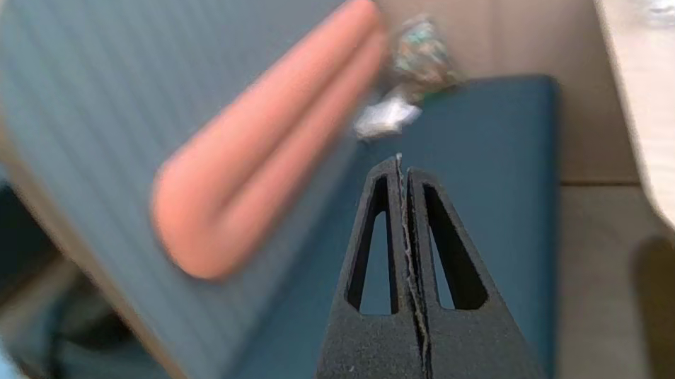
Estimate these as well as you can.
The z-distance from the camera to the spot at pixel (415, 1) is one hundred forty-five centimetres.
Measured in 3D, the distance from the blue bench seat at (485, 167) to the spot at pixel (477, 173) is three centimetres.
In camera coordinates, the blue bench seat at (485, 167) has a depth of one hundred seven centimetres.
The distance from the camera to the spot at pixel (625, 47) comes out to seventy-six centimetres.
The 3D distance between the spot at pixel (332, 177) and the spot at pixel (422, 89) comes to fifty centimetres.
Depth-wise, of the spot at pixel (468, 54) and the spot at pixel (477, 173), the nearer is the spot at pixel (477, 173).
